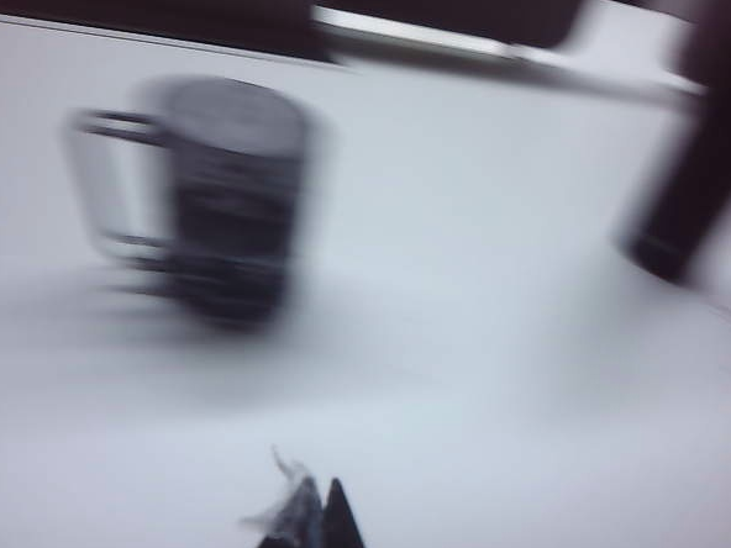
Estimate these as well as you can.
Q1. the point at x=708, y=343 further from lens than the point at x=119, y=390
A1. Yes

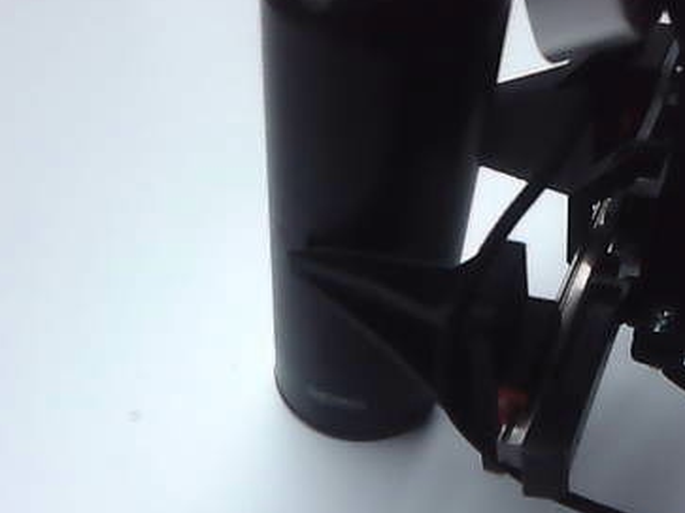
Q2. the point at x=550, y=451 further from lens than the point at x=414, y=300
A2. No

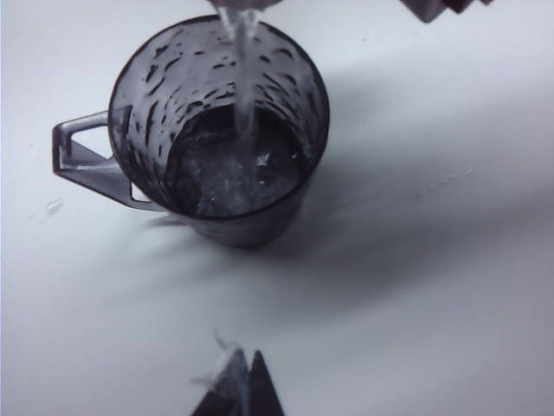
Q3. the point at x=441, y=322 further from lens than the point at x=255, y=226
A3. Yes

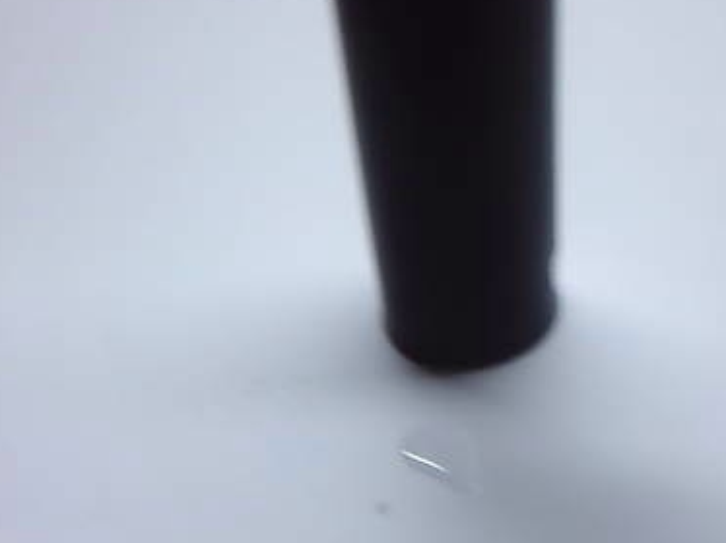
Q4. the point at x=377, y=289 further from lens than the point at x=497, y=450
A4. Yes

